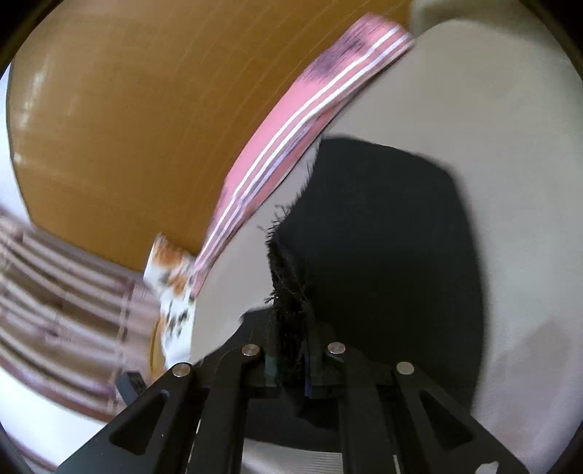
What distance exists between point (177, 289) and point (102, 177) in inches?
25.27

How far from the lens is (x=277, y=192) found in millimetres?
514

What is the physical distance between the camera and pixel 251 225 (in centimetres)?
59.8

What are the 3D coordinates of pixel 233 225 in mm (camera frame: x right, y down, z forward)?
(-155, -57, 597)

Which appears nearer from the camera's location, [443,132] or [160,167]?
[443,132]

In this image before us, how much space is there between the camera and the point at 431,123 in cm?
20.0

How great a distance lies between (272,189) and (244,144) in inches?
8.68

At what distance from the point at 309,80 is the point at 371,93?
0.421 feet

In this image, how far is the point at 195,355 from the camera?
702 millimetres

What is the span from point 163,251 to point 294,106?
84.9cm

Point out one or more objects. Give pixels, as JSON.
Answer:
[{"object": "mattress", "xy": [510, 146]}, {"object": "pants", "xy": [383, 237]}]

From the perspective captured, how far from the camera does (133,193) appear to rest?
690mm

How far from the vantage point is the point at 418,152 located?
210mm

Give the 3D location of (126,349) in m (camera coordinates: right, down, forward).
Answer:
(-0.917, 0.579, 0.918)

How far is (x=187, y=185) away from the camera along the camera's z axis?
0.700 metres

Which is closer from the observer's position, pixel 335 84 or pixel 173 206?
pixel 335 84

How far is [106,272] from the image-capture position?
1.004 metres

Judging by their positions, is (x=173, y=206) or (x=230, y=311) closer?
(x=230, y=311)
